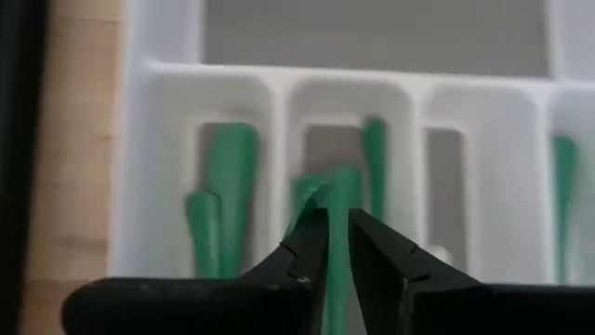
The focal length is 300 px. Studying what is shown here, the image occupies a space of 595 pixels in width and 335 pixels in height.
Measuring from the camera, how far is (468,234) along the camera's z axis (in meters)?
0.166

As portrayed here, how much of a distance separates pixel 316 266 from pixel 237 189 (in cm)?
9.5

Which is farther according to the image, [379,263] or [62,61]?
[62,61]

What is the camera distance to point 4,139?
0.153m

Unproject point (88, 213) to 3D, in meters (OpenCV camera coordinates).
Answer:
(-0.114, 0.023, 0.161)

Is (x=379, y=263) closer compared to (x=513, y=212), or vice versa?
(x=379, y=263)

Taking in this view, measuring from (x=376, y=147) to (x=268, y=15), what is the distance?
0.332 ft

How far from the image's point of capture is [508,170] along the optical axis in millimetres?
150

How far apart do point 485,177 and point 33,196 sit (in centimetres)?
24.4

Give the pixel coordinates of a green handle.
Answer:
(339,190)

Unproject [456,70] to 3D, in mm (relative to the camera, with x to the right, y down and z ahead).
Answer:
(95, -61, 181)

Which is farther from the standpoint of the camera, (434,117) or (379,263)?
(434,117)

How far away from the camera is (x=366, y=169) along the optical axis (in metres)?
0.160

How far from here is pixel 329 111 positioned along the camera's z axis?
0.159 meters

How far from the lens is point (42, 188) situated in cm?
16.0

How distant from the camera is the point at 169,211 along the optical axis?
0.512 ft

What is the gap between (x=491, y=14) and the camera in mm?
187

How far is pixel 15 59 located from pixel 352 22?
0.186 meters
